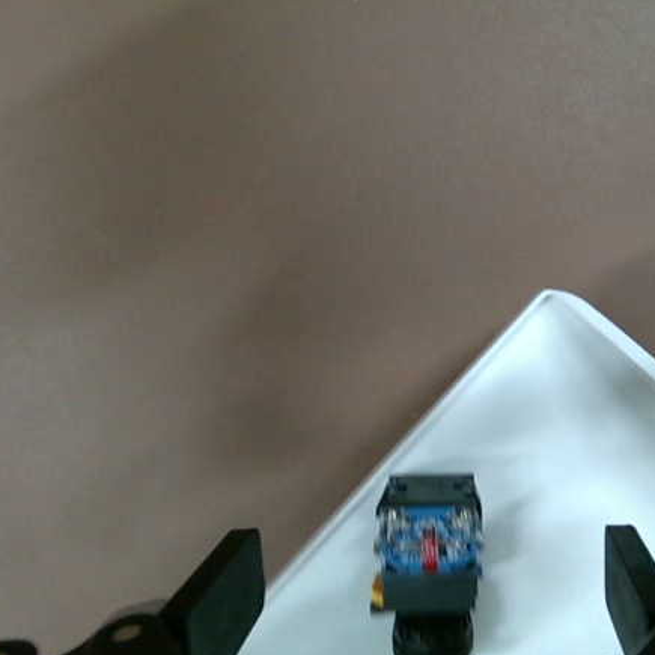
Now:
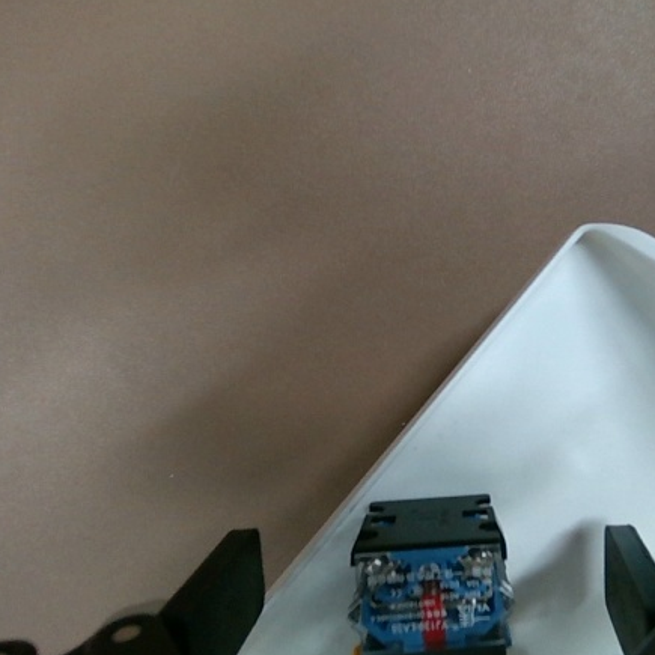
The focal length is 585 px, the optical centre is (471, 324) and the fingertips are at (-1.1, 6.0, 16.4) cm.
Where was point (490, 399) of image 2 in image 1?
[477, 406]
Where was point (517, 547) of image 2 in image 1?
[489, 508]
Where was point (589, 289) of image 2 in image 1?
[551, 335]
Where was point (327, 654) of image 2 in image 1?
[358, 573]
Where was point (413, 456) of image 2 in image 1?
[420, 444]
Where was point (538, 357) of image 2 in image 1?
[513, 381]
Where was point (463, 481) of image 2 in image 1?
[455, 462]
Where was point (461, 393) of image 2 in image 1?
[456, 403]
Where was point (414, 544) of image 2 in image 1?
[419, 504]
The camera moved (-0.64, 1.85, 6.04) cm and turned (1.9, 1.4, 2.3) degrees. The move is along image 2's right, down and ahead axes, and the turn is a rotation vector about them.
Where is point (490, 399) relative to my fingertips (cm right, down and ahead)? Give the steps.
Match in image 1: (477, 406)
Lens distortion: small
Corrected for the turn = (477, 406) rotated by (-1.9, -1.4, -2.3) degrees = (466, 426)
Disparity in y = 426 - 399 = 27 px
Pixels from centre = 426 - 324 = 102 px
Depth = (focal length * move down - pixels from centre * move ahead) / disparity = (585 * 1.85 - 102 * 6.04) / 27 = (1082.25 - 616.08) / 27 = 466.17 / 27 = 17.3 cm
Right of the camera = (x - centre x) * depth / focal length = (490 - 471) * 17.3 / 585 = 0.6 cm
Down from the camera = (y - centre y) * depth / focal length = (399 - 324) * 17.3 / 585 = 2.2 cm
Offset = (right, down, depth) - fingertips = (0.6, 2.2, 17.3) - (-1.1, 6.0, 16.4) = (1.7, -3.8, 0.9) cm
Is that point where the fingertips would close? no
